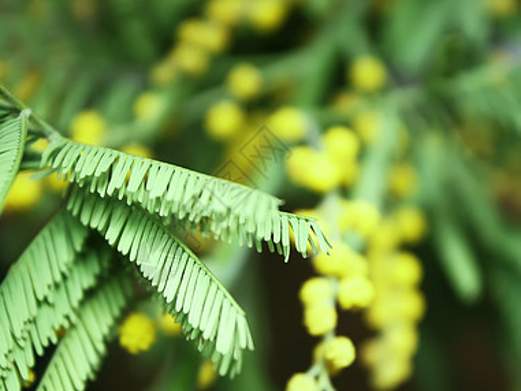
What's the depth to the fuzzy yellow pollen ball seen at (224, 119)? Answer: About 188 mm
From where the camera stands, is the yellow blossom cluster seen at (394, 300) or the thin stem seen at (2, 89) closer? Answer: The thin stem
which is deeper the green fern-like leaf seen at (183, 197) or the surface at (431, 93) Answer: The surface at (431, 93)
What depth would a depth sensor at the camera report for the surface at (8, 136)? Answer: About 115 mm
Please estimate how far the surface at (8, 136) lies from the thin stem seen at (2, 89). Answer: About 7 mm
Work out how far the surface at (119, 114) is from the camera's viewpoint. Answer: About 195 mm
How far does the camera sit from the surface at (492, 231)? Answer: About 192 mm
